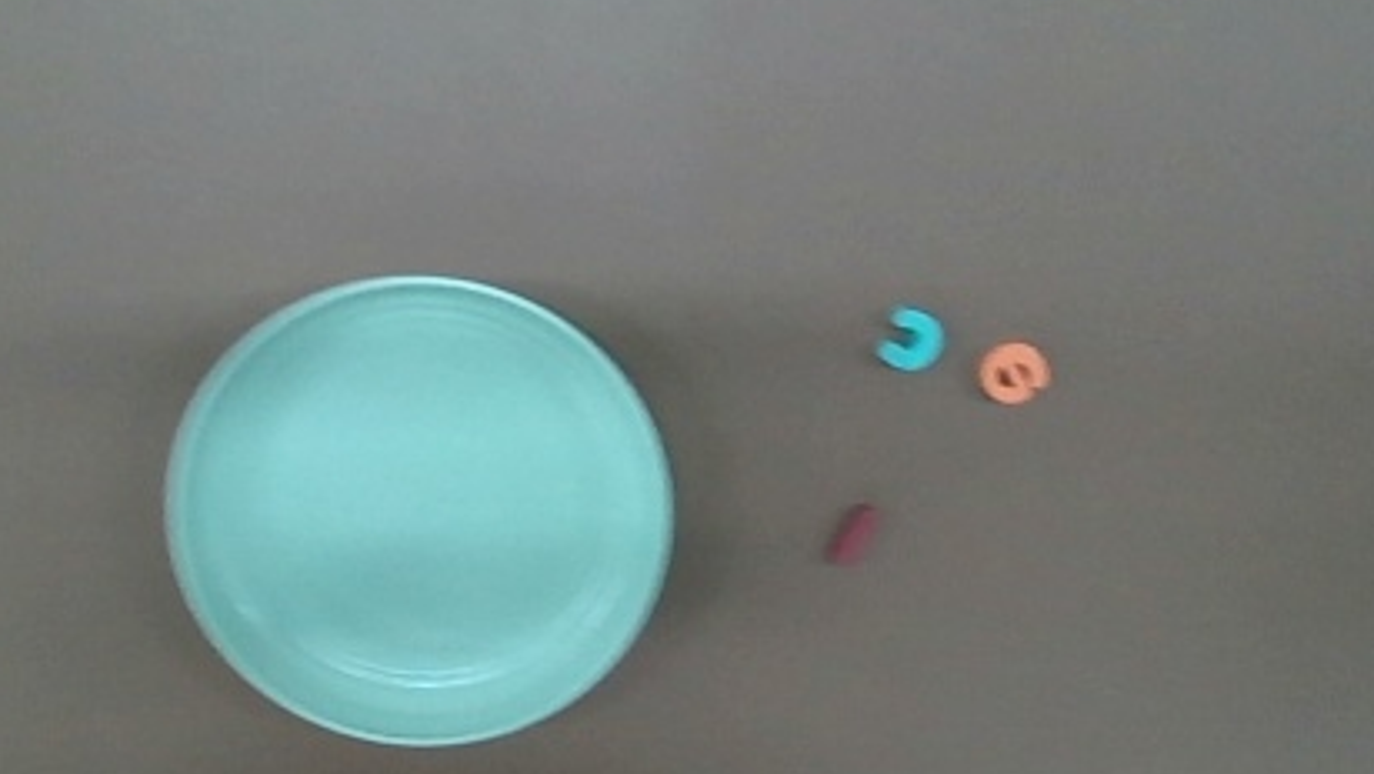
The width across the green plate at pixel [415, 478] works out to 7.9 inches.
